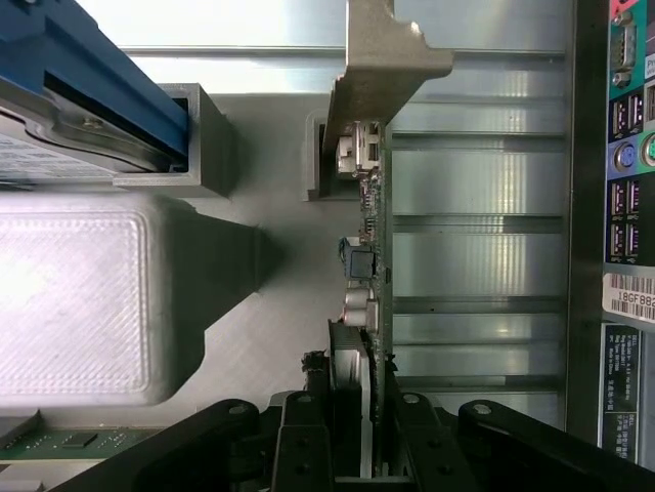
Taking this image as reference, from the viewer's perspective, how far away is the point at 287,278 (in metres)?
0.191

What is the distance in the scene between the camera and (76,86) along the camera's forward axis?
0.084 m

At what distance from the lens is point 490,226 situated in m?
0.194

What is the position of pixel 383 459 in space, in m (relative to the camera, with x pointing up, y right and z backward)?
(-0.060, 0.016, -0.114)

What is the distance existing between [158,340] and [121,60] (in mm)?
81

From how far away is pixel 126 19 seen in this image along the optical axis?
19.1 centimetres

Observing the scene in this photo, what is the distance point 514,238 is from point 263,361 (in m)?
0.134

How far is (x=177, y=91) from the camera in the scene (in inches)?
5.85

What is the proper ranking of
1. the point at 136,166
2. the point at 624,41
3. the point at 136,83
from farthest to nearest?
the point at 624,41 → the point at 136,166 → the point at 136,83

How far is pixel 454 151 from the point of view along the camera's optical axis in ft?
0.632

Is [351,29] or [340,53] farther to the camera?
[340,53]

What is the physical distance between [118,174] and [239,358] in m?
0.097

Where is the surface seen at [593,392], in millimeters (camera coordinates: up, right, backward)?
(-65, 122, -183)

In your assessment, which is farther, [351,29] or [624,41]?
[624,41]

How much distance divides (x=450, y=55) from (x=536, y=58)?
6.10 inches

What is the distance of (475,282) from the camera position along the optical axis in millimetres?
195

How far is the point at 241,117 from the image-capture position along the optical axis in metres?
0.190

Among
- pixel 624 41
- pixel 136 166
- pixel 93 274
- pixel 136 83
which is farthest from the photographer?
pixel 624 41

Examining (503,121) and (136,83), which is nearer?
(136,83)

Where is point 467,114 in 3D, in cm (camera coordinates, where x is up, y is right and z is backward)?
(6.5, 6.7, -19.2)

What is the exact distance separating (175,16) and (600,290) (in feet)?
0.775

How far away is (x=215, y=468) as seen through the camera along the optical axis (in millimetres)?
92

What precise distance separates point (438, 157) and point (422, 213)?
0.028 metres
